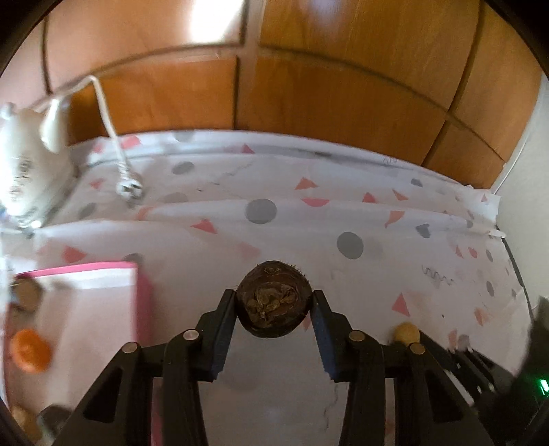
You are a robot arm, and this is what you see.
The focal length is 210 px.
Need depth of the patterned counter at column 343, row 213 from the camera. (in meters) Answer in a sentence.

Its depth is about 0.22 m.

point column 365, row 214 or the dark brown fruit at column 273, row 303 nearer to camera
Tell me briefly.

Should be the dark brown fruit at column 273, row 303.

Need to know the nearer one: point column 103, row 303 or point column 386, row 176. Answer in a sentence.

Point column 103, row 303 sits closer.

Point column 103, row 303 and the dark brown fruit at column 273, row 303: distance, in meters? Tell me briefly.

About 0.15 m.

From the camera, how far is point column 231, row 406, in meters? Answer in a sentence.

It's 0.11 m away.

How far is the patterned counter at column 343, row 213 to point column 231, row 406, in meters? Tell me briefly.

Close to 0.21 m.

